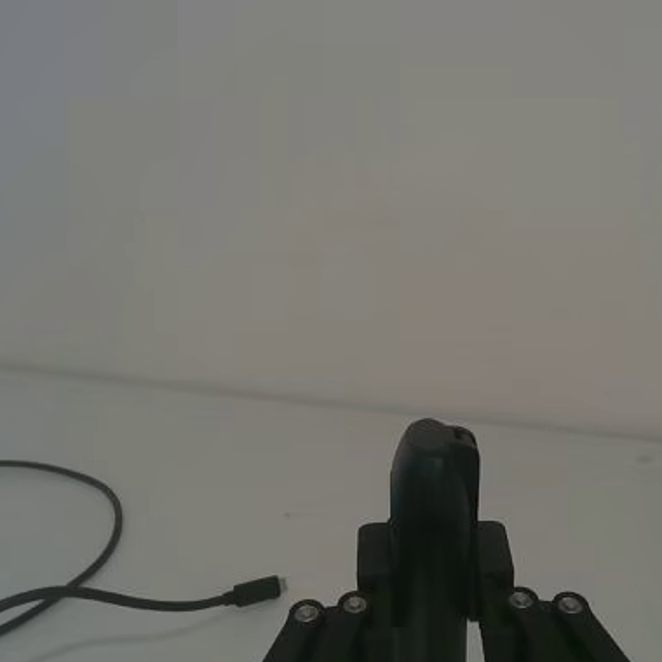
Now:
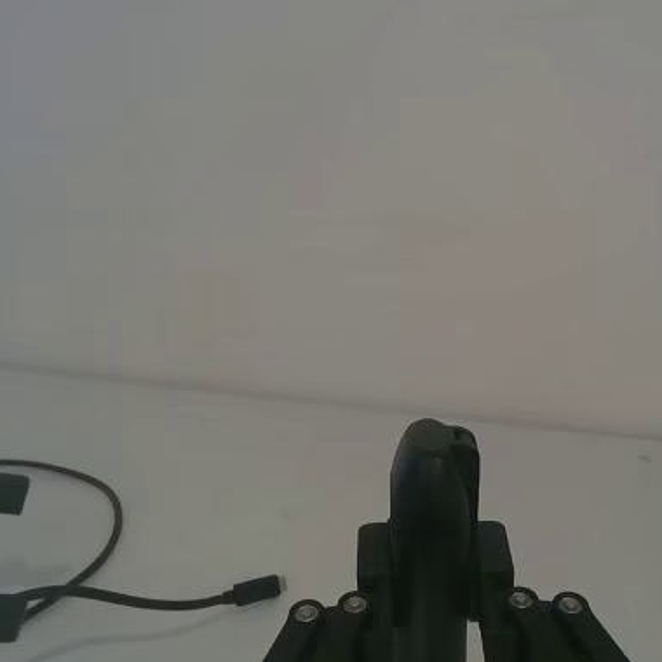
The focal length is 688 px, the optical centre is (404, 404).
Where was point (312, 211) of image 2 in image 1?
[312, 213]
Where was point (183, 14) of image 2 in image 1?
[183, 16]
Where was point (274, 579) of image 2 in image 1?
[274, 580]
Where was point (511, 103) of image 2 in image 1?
[510, 106]
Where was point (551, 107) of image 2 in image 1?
[550, 109]
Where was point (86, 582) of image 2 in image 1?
[86, 583]
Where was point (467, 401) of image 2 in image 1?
[466, 403]
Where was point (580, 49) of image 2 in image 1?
[579, 52]
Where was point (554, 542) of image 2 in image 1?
[554, 543]
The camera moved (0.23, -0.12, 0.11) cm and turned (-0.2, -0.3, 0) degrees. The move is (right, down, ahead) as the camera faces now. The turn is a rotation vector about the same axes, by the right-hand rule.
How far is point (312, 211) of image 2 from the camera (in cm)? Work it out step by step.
In image 1: (312, 213)
Lens distortion: small
Without the rotation = (312, 213) rotated by (0.2, 0.3, 0) degrees = (316, 211)
Parallax in x = 316 - 312 = 4 px, too small to triangulate
Depth ~ 55.4 cm
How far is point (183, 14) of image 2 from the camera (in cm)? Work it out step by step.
In image 1: (183, 16)
Lens distortion: small
Without the rotation = (183, 16) rotated by (0.2, 0.3, 0) degrees = (187, 13)
Parallax in x = 187 - 183 = 4 px, too small to triangulate
Depth ~ 49.9 cm
